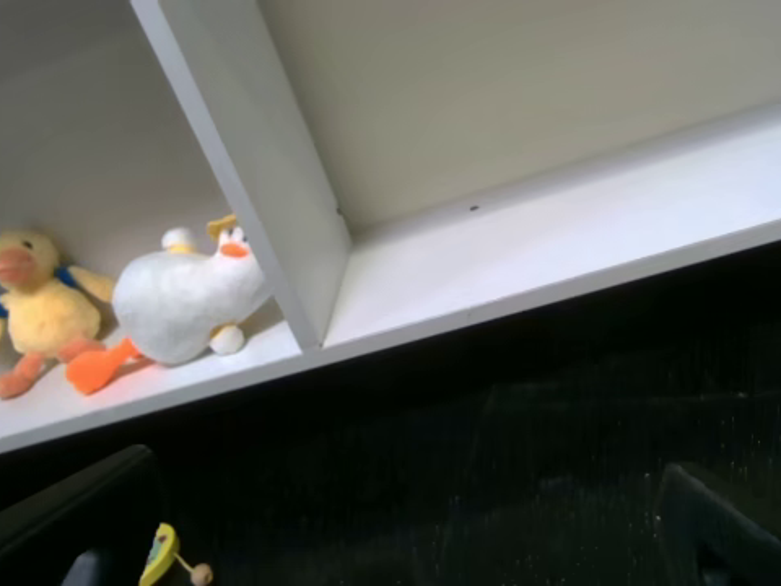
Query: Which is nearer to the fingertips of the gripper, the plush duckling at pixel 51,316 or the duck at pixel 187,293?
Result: The duck
